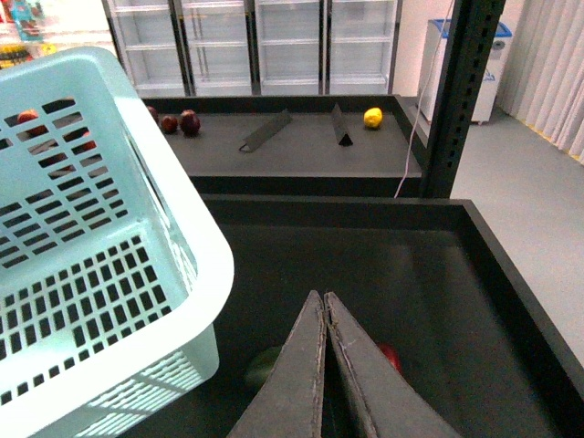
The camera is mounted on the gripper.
Along the viewing direction, how far away is point 172,335? Answer: 15.3 cm
Along the viewing direction, how far away is point 116,413? Answer: 25.1 cm
Along the viewing direction, how far away is point 57,137? Answer: 32.6 cm
Along the viewing direction, how far away is point 36,88? Answer: 29.8 cm
Along the viewing direction, how far away is point 70,321? Answer: 36.6 cm
Along the viewing direction, how far away is point 139,408? Answer: 27.5 cm
How far is point 385,99 from where the picture was taken? Answer: 142.3 cm
How much distance lies between point 36,88 and point 57,137, point to point? Answer: 4.4 cm
